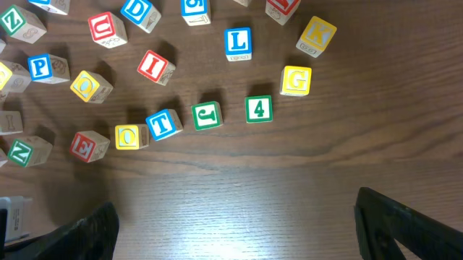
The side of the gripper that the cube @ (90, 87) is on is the left.
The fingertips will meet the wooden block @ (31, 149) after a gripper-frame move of 10.1 in to the left, 3.0 in down and 7.4 in forward.
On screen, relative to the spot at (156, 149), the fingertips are lower.
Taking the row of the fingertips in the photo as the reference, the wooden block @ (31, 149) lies above it.
